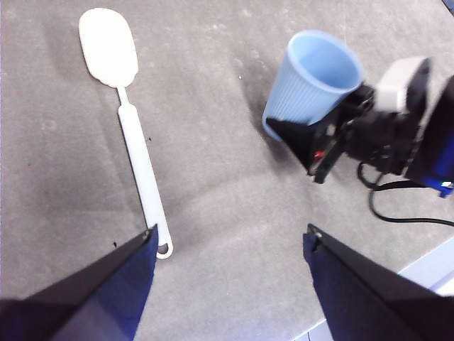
For a viewer looking at a mirror reflection of this photo, which item sits on the right-hand side, the handle near (142, 170) or the blue ribbed cup near (320, 71)? Answer in JSON.
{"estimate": "the handle"}

Of two statements, 'the handle near (142, 170) is left of the centre' and 'the handle near (142, 170) is right of the centre', which is true, the second or the first? Answer in JSON.
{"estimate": "the first"}

Suppose the blue ribbed cup near (320, 71) gets nudged to the left in the picture; would it end up more centred? Answer in JSON.
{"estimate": "yes"}

